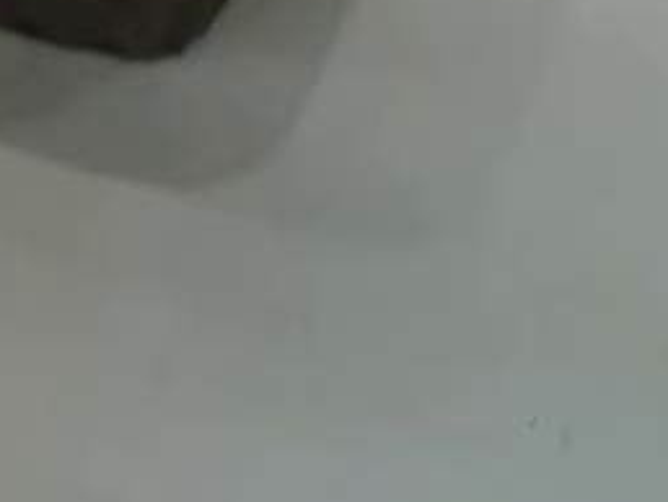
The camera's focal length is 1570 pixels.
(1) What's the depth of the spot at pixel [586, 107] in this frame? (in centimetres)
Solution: Approx. 49.1 centimetres.
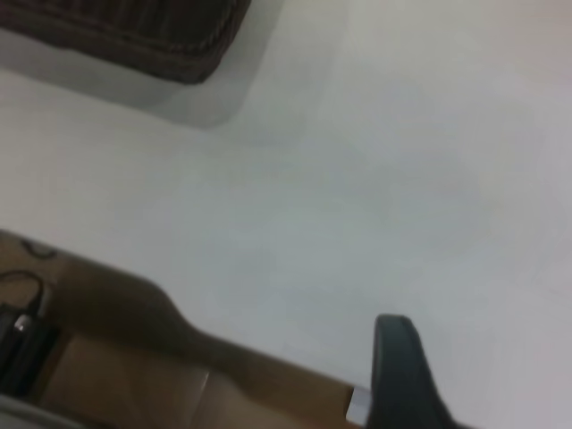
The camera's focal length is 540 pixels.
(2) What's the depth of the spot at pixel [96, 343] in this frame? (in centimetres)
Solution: Approx. 140.4 centimetres.
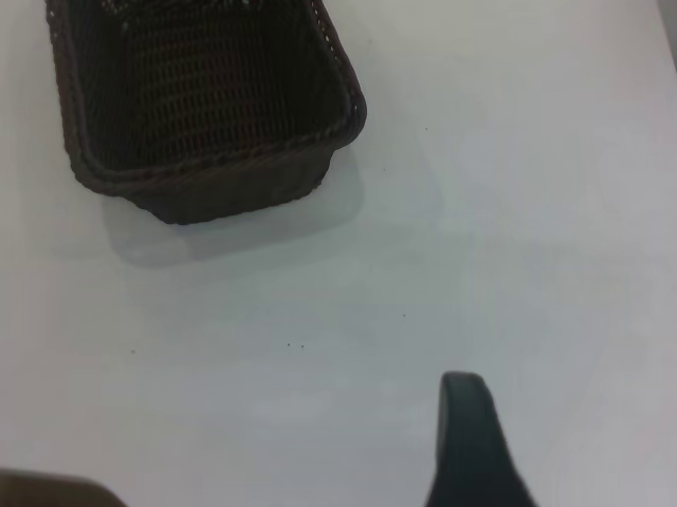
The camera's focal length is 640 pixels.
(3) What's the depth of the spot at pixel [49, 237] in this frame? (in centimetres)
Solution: Approx. 49.4 centimetres.
